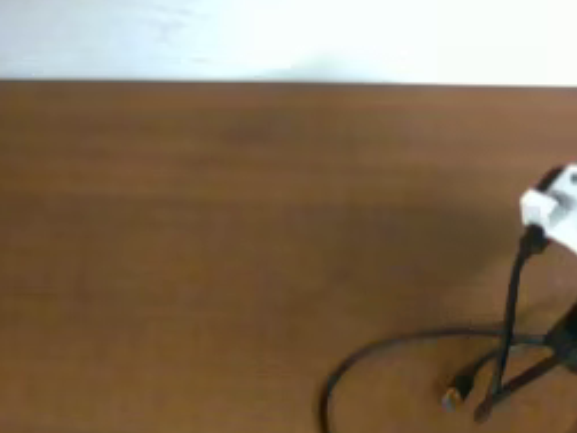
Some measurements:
- which is deeper the point at [394, 40] or the point at [436, 429]
[A] the point at [436, 429]
[B] the point at [394, 40]
- [B] the point at [394, 40]
- Camera distance of the point at [527, 276]?
[A] 314.5 centimetres
[B] 145.5 centimetres
[C] 67.3 centimetres
- [C] 67.3 centimetres
- Depth of the point at [117, 152] from the viewer?
[A] 156.8 centimetres
[B] 73.3 centimetres
- [B] 73.3 centimetres
- How far does the camera sit from the point at [552, 216]?
[A] 15.2 centimetres
[B] 50.7 centimetres
[C] 27.7 centimetres
- [B] 50.7 centimetres
- Estimate the true distance between the point at [117, 152] and the point at [502, 10].
[A] 12.0 centimetres
[B] 21.3 centimetres
[C] 37.8 centimetres
- [C] 37.8 centimetres
- The point at [552, 216] is how far from the point at [436, 429]?
[A] 19.2 centimetres
[B] 9.2 centimetres
- [A] 19.2 centimetres
